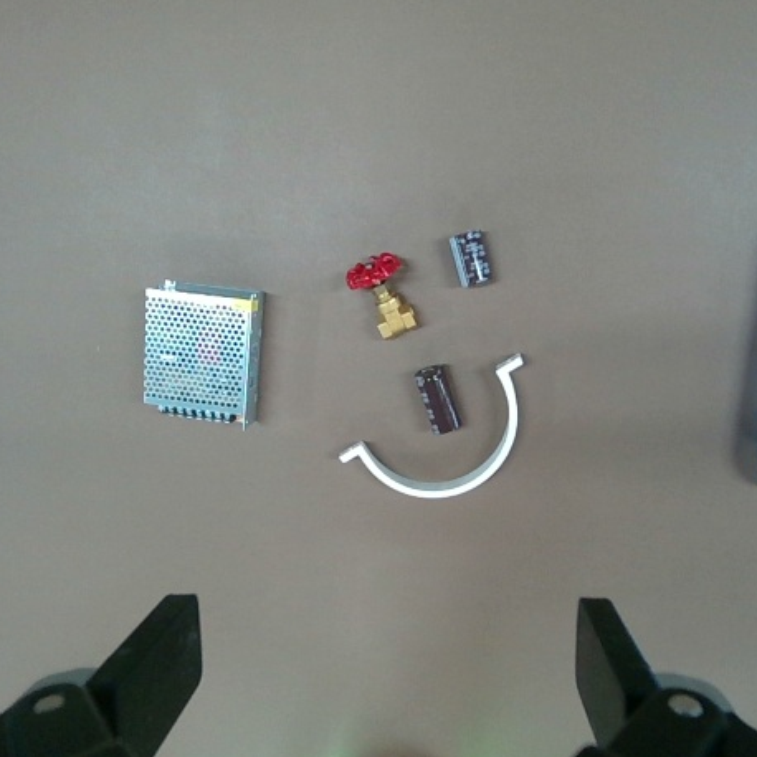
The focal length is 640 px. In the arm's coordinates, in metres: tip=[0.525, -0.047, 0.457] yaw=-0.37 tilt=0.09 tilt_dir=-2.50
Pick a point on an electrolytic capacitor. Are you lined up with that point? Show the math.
Electrolytic capacitor: pixel (432, 379)
Going straight down, the gripper lands at: (439, 379)
Error right in the image ≈ -0.007 m
Error up in the image ≈ 0.001 m
Image right, in the arm's axes = (cos(yaw), sin(yaw)) = (cos(-0.37), sin(-0.37)) = (0.932, -0.362)
Image up, in the arm's axes = (-sin(yaw), cos(yaw)) = (0.362, 0.932)
Move = error right * image right + error up * image up = -0.007 * (0.932, -0.362) + 0.001 * (0.362, 0.932) = (-0.006, 0.003) m
Target = tip + move = (0.525, -0.047) + (-0.006, 0.003) = (0.519, -0.044) m
Length of the move = sqrt((-0.006)^2 + 0.003^2) = 0.007 m
Lined up (within 0.02 m)? 0.007 < 0.02, so yes
